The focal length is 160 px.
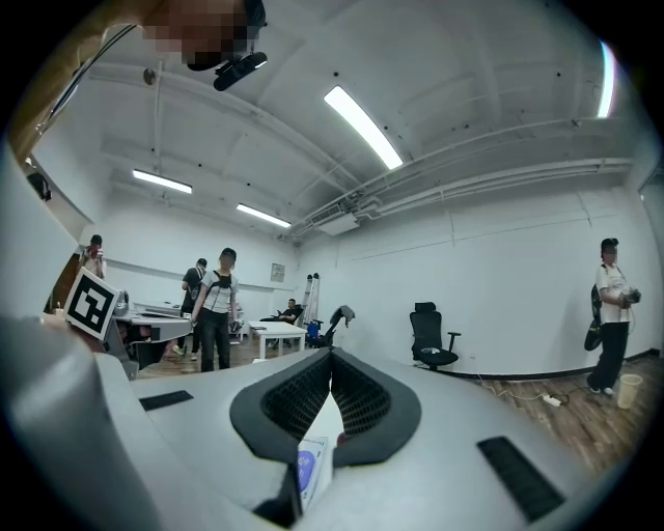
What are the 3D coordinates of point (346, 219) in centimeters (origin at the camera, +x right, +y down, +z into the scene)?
(27.6, -105.8, 312.9)

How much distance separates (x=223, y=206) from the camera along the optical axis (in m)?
3.308

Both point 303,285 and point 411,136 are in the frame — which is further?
point 303,285

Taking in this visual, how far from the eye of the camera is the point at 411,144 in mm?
1960

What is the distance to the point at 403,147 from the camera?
203.5cm

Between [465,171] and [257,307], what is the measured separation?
5.656m

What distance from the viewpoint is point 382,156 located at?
1576 mm

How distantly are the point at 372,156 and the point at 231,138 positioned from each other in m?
2.341

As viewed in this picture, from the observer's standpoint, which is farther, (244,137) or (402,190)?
(402,190)

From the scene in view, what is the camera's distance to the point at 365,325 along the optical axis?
304.2cm

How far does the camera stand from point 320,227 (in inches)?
138.80

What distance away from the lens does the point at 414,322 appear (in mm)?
2150

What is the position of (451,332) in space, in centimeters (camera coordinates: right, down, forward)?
(166.6, 86.5, 179.3)

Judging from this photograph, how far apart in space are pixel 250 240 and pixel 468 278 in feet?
16.433

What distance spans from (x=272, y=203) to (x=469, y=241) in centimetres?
409.5

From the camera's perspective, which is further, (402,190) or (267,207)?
(267,207)

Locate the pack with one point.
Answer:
[310,469]

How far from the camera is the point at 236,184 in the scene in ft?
8.984
